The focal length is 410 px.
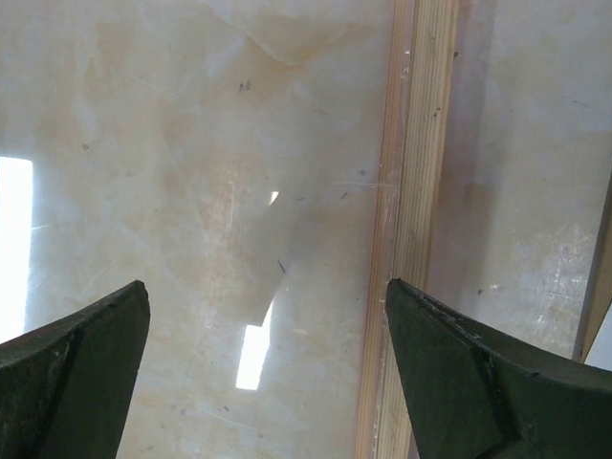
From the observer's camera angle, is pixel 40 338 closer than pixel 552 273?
Yes

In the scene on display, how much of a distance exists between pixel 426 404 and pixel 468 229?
0.07m

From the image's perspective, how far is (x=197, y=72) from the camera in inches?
7.51

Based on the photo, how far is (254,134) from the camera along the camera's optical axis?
18.6cm

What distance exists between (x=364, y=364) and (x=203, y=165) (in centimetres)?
11.8

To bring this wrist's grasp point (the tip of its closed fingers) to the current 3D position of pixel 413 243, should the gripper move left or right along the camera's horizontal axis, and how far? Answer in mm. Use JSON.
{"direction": "right", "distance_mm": 57}

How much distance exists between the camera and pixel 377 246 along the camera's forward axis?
17.5 cm

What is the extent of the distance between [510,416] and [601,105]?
121 millimetres

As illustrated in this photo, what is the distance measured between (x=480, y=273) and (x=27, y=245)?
0.25 metres

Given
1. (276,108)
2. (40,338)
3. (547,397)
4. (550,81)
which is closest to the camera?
(547,397)

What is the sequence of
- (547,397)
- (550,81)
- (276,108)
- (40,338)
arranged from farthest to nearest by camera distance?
(276,108)
(550,81)
(40,338)
(547,397)

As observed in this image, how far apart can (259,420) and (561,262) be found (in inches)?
6.01

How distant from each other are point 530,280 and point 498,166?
44 mm

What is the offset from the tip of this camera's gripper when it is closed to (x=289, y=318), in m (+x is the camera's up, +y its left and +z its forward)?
(-0.020, -0.006, 0.045)

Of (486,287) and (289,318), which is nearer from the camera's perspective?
(486,287)

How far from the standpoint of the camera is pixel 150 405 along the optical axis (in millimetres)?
229

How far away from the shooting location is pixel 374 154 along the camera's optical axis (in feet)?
0.56

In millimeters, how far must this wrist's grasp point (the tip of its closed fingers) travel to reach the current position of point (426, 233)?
66

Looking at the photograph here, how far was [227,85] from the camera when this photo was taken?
18.7 centimetres

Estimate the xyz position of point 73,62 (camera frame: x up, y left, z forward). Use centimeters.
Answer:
(9.0, 12.5, 21.3)

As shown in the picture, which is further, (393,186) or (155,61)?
(155,61)

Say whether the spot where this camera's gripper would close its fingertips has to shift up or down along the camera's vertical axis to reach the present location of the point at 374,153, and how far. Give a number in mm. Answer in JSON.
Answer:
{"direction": "up", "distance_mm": 52}

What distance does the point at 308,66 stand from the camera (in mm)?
174

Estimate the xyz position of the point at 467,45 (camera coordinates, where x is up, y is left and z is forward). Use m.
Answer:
(0.067, -0.059, 0.155)

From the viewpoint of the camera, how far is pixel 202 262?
0.671ft

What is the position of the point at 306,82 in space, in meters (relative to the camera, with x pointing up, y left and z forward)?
(0.062, 0.000, 0.175)

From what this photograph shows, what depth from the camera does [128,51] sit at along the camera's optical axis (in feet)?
0.66
